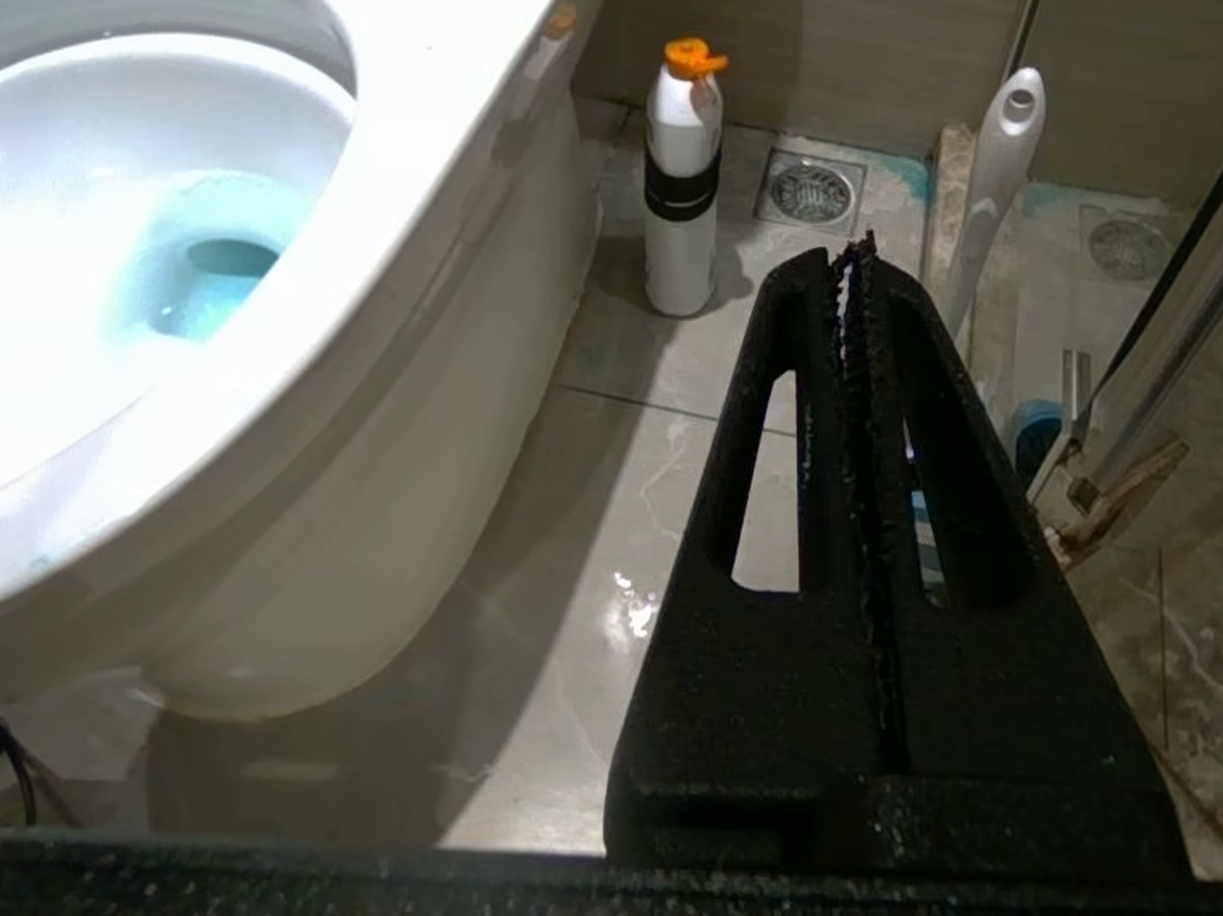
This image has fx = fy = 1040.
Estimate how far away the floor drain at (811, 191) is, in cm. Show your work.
Physical span ≈ 9.6 cm
Edges: (764, 182), (857, 200)
Apparent span = sqrt((857 - 764)^2 + (200 - 182)^2) = 95 px
Distance from the camera = focal length * physical span / apparent span = 1040 * 9.6 / 95 = 105.1 cm
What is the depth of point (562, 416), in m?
0.881
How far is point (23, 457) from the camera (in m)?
0.544
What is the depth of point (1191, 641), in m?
0.769
